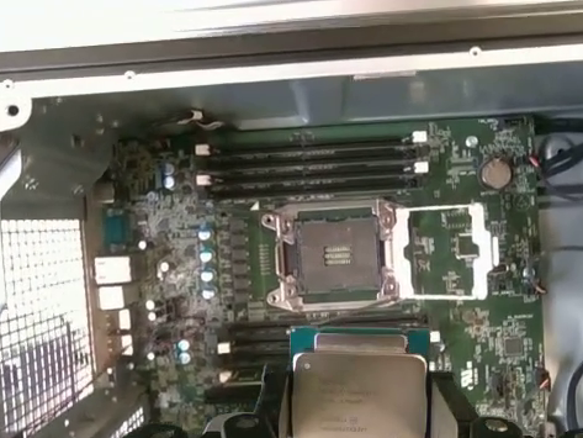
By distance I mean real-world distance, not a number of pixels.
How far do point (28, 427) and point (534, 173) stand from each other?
1.128 feet

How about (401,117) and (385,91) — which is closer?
(385,91)

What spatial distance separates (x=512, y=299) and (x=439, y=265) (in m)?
0.058

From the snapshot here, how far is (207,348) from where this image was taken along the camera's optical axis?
1.144ft

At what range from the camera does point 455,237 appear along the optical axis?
0.338 metres

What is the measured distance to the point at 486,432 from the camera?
103 mm

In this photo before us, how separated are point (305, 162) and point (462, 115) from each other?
114 millimetres

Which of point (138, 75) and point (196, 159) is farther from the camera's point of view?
point (196, 159)

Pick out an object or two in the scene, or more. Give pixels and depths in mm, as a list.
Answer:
- cpu (359, 417): 152 mm

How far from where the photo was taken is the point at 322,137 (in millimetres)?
346

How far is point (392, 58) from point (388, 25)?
0.044 ft

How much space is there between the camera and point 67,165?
0.863ft

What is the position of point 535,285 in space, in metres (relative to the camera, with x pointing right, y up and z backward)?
(0.172, -0.047, -0.330)

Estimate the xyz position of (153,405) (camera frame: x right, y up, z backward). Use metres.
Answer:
(-0.100, -0.135, -0.353)

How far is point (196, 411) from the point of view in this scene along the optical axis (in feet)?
1.154

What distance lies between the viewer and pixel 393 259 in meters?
0.332

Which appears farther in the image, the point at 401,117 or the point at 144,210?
the point at 144,210

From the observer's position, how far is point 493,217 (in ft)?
1.102
